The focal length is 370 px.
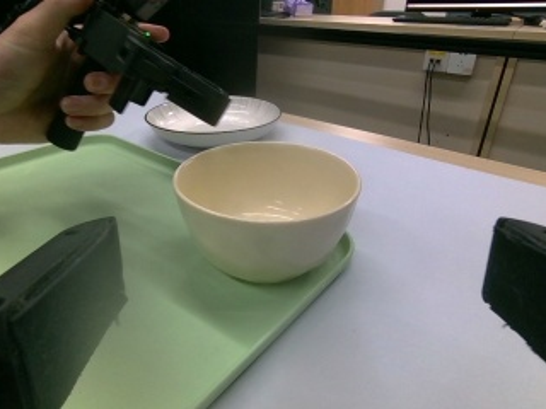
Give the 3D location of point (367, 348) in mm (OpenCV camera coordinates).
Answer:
(53, 80, 206)

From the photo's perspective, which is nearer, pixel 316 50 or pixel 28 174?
pixel 28 174

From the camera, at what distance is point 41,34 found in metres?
0.24

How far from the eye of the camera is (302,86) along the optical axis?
5.804 feet

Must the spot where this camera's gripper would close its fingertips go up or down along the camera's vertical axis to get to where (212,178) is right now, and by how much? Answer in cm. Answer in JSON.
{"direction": "up", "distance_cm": 2.6}

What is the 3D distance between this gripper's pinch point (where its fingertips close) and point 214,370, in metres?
0.12

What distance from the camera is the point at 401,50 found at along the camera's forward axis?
144.2cm

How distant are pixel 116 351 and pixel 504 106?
152.3cm

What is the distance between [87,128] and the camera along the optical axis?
295 millimetres

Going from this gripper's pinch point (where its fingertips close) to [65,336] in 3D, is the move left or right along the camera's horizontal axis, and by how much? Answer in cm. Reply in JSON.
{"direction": "left", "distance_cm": 4.6}

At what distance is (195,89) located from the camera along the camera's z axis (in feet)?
0.80

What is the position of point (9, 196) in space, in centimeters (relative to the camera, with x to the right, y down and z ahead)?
(-24.9, -0.7, 34.5)

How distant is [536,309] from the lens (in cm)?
7.5

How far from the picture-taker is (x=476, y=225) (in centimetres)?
31.2

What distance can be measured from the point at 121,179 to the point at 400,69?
54.23 inches

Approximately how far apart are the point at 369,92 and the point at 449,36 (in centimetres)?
39.9

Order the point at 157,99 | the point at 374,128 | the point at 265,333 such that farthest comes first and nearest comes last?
the point at 374,128 > the point at 157,99 > the point at 265,333

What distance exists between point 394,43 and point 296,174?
130.2 centimetres

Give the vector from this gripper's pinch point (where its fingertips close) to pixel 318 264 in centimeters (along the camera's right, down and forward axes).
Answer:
(2.1, 3.3, 12.7)

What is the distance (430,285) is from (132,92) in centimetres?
24.6

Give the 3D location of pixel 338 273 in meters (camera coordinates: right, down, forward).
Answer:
(0.043, 0.046, 0.245)

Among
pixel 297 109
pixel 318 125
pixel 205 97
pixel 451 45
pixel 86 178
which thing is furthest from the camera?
pixel 297 109

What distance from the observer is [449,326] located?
0.22 metres

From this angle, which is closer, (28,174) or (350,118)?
(28,174)

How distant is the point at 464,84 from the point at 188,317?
147.3cm

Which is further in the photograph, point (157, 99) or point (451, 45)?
point (451, 45)

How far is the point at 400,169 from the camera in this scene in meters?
0.41
